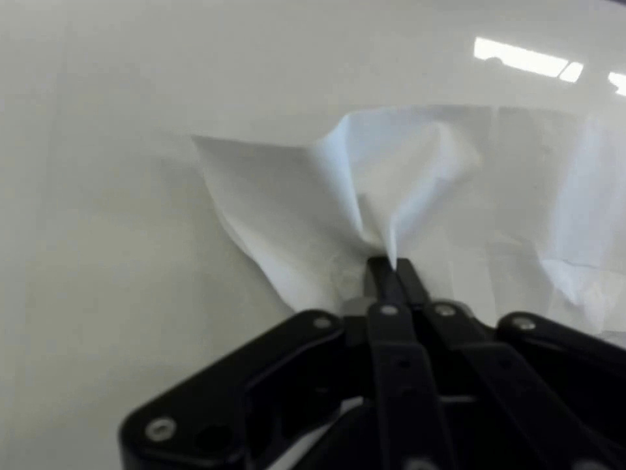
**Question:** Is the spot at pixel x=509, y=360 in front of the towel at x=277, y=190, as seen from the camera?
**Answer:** yes

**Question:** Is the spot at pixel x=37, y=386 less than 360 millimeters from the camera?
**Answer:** yes

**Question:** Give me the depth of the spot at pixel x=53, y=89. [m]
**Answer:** 0.147 meters

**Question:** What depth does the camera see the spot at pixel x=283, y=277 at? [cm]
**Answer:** 16.2 centimeters

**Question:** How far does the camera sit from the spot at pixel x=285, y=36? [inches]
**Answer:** 6.6 inches

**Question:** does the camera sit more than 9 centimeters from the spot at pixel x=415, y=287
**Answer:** yes

